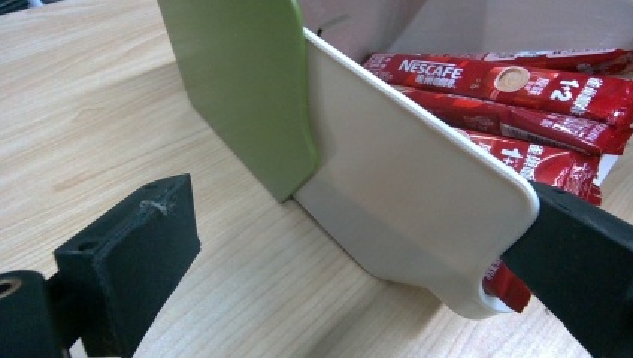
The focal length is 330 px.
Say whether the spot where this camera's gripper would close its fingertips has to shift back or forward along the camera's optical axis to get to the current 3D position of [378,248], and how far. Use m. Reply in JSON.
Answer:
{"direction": "forward", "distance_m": 0.032}

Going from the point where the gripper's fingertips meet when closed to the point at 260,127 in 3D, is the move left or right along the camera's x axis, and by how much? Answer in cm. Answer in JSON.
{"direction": "left", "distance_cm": 3.8}

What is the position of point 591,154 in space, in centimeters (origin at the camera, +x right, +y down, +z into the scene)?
(10.5, -1.0, 12.3)

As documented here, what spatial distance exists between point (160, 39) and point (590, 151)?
334 millimetres

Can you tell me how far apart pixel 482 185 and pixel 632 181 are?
22.2cm

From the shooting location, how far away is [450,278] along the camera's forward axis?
0.11 m

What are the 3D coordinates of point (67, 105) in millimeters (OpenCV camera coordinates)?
(-189, -56, 244)

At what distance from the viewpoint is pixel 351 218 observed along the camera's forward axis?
0.489 ft

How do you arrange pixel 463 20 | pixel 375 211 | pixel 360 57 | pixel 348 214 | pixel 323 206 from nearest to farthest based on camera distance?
pixel 375 211 < pixel 348 214 < pixel 323 206 < pixel 463 20 < pixel 360 57

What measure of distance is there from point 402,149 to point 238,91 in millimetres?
102

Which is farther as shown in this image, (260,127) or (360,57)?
(360,57)

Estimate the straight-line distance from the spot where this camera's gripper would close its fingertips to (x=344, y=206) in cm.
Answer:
3.3

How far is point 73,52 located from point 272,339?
0.986 feet

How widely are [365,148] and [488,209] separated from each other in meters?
0.04

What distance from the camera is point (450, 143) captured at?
7.8 cm

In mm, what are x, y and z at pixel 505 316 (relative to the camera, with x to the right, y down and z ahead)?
(96, 70, 164)

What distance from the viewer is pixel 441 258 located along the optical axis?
0.11 meters

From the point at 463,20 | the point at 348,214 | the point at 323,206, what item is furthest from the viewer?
the point at 463,20

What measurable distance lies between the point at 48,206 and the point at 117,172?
41 mm

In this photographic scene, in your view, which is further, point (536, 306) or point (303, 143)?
point (536, 306)

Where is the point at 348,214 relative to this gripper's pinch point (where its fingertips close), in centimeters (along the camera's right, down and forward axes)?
(0.5, 0.8, 3.4)

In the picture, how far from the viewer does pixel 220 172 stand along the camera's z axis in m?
0.21

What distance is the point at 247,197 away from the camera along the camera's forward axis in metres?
0.20

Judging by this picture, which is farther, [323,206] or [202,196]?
[202,196]

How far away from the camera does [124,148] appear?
0.22 meters

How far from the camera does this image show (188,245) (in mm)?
81

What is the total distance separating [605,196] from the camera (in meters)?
0.21
